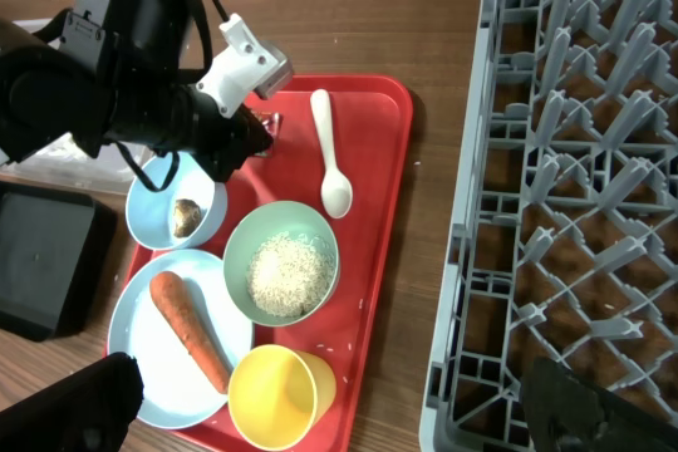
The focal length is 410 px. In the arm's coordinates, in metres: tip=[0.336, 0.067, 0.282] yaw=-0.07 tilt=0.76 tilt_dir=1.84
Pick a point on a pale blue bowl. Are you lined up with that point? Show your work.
Pale blue bowl: pixel (150, 206)
Going straight down, the gripper lands at: (426, 352)
Gap right in the picture ≈ -0.294 m
Gap up in the picture ≈ 0.153 m
Picture right, in the arm's axes = (cos(yaw), sin(yaw)) = (cos(-0.07), sin(-0.07)) = (0.998, -0.070)
Picture up, in the arm's axes = (-sin(yaw), cos(yaw)) = (0.070, 0.998)
Move = gap right · picture right + gap up · picture up = -0.294 · (0.998, -0.070) + 0.153 · (0.070, 0.998) = (-0.283, 0.173) m
Goal = tip + move = (0.336, 0.067) + (-0.283, 0.173) = (0.053, 0.240) m
Distance to move = √((-0.283)² + 0.173²) = 0.332 m
Lined up (within 0.02 m)? 0.332 ≥ 0.02, so no
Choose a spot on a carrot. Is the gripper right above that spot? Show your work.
Carrot: pixel (166, 286)
Going straight down, the gripper lands at: (426, 352)
Gap right in the picture ≈ -0.261 m
Gap up in the picture ≈ 0.062 m
Picture right, in the arm's axes = (cos(yaw), sin(yaw)) = (cos(-0.07), sin(-0.07)) = (0.998, -0.070)
Picture up, in the arm's axes = (-sin(yaw), cos(yaw)) = (0.070, 0.998)
Move = gap right · picture right + gap up · picture up = -0.261 · (0.998, -0.070) + 0.062 · (0.070, 0.998) = (-0.256, 0.080) m
Goal = tip + move = (0.336, 0.067) + (-0.256, 0.080) = (0.080, 0.147) m
Distance to move = √((-0.256)² + 0.080²) = 0.268 m
Lined up (within 0.02 m)? 0.268 ≥ 0.02, so no
